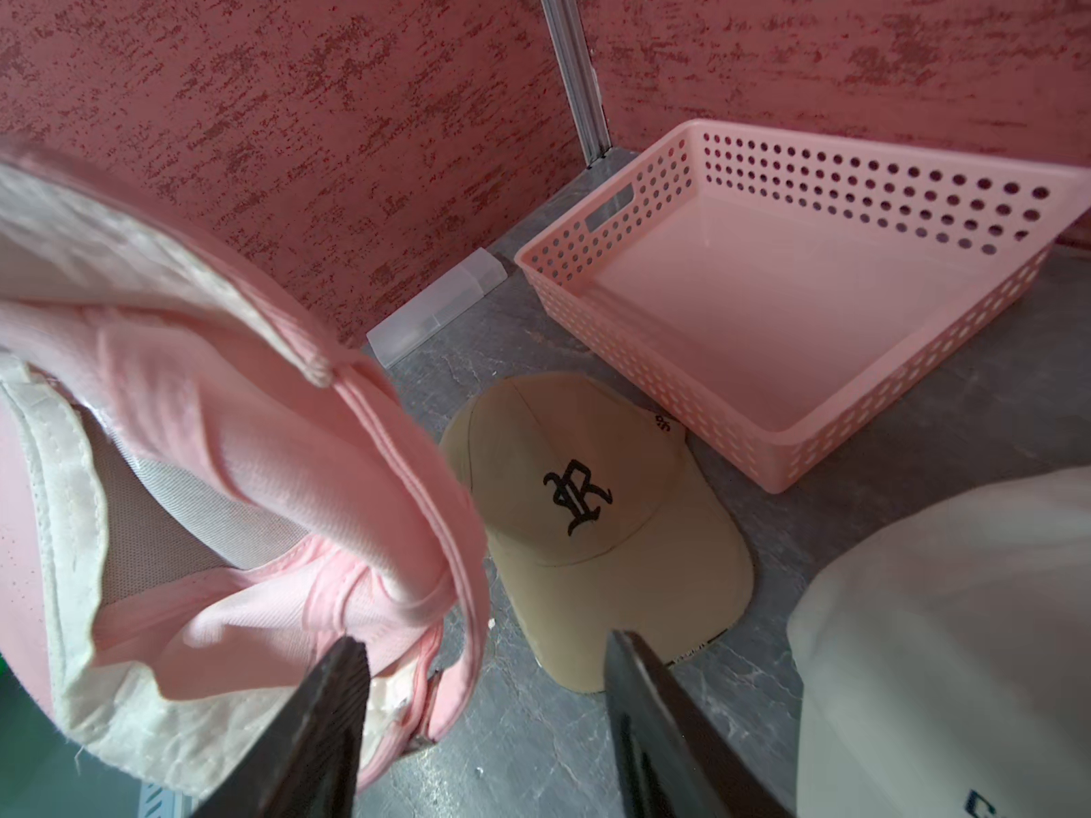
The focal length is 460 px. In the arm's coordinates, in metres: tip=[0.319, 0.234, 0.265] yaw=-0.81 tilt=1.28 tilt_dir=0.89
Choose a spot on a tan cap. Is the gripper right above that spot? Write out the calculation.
Tan cap: at (584, 510)
Where the gripper would land: (670, 812)
Error right in the image ≈ -0.007 m
Error up in the image ≈ 0.146 m
Image right, in the arm's axes = (cos(yaw), sin(yaw)) = (cos(-0.81), sin(-0.81)) = (0.689, -0.724)
Image up, in the arm's axes = (-sin(yaw), cos(yaw)) = (0.724, 0.689)
Move = error right * image right + error up * image up = -0.007 * (0.689, -0.724) + 0.146 * (0.724, 0.689) = (0.101, 0.106) m
New position = tip + move = (0.319, 0.234) + (0.101, 0.106) = (0.420, 0.340) m
Length of the move = sqrt(0.101^2 + 0.106^2) = 0.146 m
Lined up (within 0.02 m)? 0.146 >= 0.02, so no
